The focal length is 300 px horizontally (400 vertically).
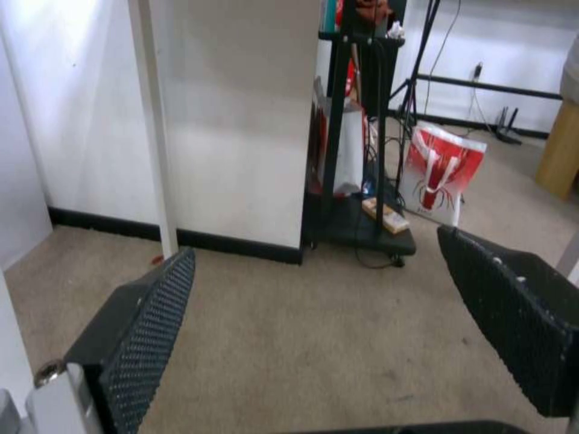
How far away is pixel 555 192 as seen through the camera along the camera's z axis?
1.79m

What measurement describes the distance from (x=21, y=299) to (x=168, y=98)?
0.58 m

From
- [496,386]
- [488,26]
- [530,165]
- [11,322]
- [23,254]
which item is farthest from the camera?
[488,26]

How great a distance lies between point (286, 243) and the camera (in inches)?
39.25

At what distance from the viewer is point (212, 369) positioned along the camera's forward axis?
2.302 feet

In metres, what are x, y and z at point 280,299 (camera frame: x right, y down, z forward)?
(-0.033, 0.172, 0.890)

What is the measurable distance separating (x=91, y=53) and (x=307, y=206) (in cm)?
77.7

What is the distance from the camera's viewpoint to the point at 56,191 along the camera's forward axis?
993mm

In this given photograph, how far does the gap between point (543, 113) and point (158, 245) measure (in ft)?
10.97

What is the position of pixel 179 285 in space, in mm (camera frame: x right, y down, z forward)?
(-39, 16, 103)

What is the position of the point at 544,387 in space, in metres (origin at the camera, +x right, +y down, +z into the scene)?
(0.060, 0.029, 0.070)

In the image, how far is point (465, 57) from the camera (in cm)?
257.3

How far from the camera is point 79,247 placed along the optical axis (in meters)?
0.96

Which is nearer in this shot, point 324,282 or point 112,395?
point 112,395

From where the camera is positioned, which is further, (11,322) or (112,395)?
(11,322)

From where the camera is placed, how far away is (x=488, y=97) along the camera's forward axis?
2667 mm

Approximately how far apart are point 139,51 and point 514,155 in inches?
104.28

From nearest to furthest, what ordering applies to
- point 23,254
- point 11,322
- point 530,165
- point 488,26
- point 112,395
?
point 112,395 < point 11,322 < point 23,254 < point 530,165 < point 488,26

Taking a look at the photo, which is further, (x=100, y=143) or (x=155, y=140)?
(x=100, y=143)

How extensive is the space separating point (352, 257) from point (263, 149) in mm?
448

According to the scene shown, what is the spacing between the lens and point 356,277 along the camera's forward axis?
1.00 m

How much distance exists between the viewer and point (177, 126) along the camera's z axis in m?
0.87

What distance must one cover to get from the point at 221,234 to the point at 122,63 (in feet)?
1.56
